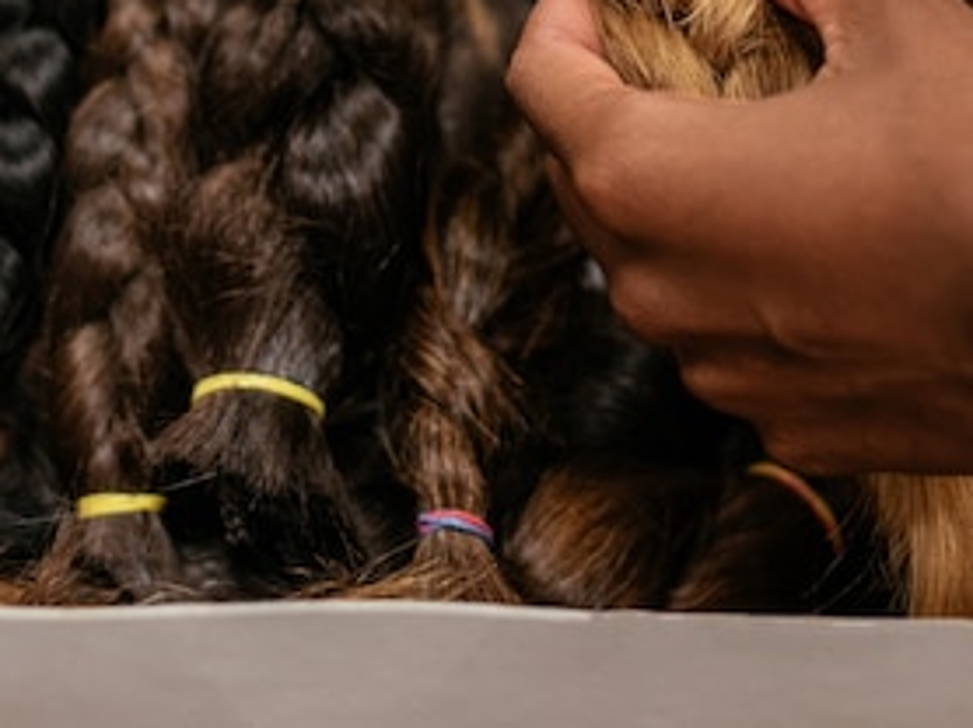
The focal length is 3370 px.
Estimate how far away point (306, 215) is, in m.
0.734
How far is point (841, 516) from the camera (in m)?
0.729
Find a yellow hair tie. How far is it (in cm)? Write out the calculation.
Pixel: (260, 386)
Edge pixels: (194, 383), (320, 397)
Apparent size = √((320 − 194)² + (397 − 383)²) = 127 px
True size ≈ 2.7 cm
Depth = focal length × true size ÷ apparent size = 3370 × 2.7 ÷ 127 = 71.6 cm
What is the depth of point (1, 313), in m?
0.745
